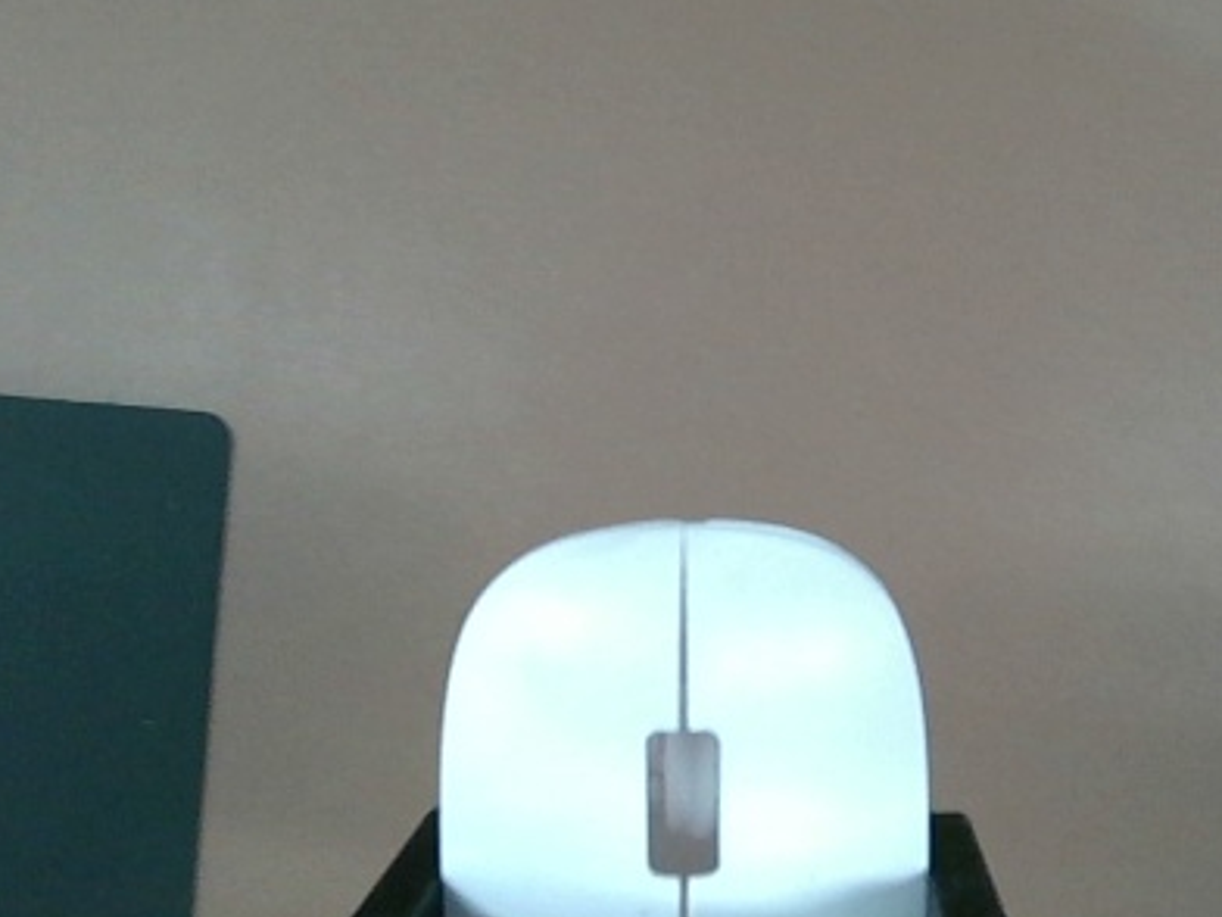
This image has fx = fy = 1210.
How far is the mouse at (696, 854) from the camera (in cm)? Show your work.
Physical size ≈ 5.6 cm
Edge pixels: (441, 857), (927, 852)
Size in pixels = √((927 - 441)² + (857 - 852)²) = 486 px
Distance from the camera = focal length × physical size / size in pixels = 1210 × 5.6 / 486 = 13.9 cm
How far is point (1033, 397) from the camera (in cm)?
41.2
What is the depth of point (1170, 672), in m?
0.410
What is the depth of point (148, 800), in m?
0.409
